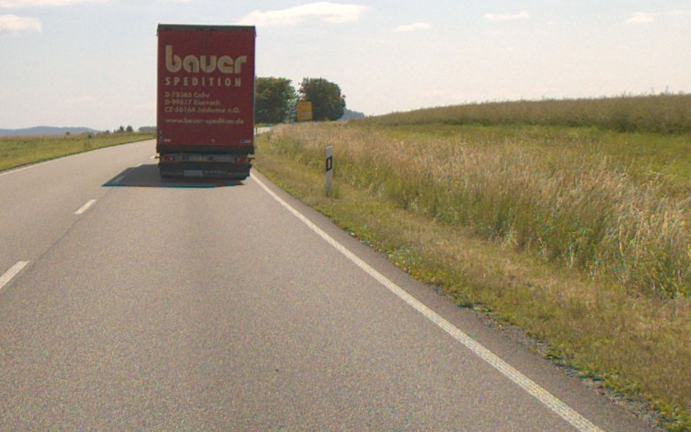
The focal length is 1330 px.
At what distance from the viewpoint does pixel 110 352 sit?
8891 mm

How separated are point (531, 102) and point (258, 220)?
39033 millimetres

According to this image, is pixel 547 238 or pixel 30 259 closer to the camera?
pixel 30 259

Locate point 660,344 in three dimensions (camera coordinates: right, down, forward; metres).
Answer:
(2.22, 0.86, 9.87)

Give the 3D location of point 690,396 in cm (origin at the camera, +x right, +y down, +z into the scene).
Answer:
(198, 99, 809)

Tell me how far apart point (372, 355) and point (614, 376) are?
5.08 ft

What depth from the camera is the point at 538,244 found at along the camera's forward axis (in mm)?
16806

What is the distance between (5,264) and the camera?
14243mm

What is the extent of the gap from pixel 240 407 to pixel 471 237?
11879 mm

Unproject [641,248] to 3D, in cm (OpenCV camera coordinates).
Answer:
(295, 29, 1385)

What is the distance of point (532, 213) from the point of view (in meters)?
17.6

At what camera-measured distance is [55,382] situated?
25.6ft

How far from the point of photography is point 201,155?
1601 inches

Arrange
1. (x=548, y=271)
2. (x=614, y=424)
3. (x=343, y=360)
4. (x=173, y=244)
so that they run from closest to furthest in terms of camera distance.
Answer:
(x=614, y=424) → (x=343, y=360) → (x=548, y=271) → (x=173, y=244)

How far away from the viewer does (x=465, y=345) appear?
965 centimetres

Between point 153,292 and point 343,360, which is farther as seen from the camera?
point 153,292

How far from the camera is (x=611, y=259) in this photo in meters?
14.5

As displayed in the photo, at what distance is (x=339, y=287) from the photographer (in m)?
12.9

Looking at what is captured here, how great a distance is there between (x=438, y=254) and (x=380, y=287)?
9.05ft

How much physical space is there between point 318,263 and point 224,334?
17.3 feet

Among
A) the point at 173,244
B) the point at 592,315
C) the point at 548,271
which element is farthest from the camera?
the point at 173,244

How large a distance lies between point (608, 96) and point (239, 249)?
35.8 m

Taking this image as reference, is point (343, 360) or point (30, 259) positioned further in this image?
point (30, 259)
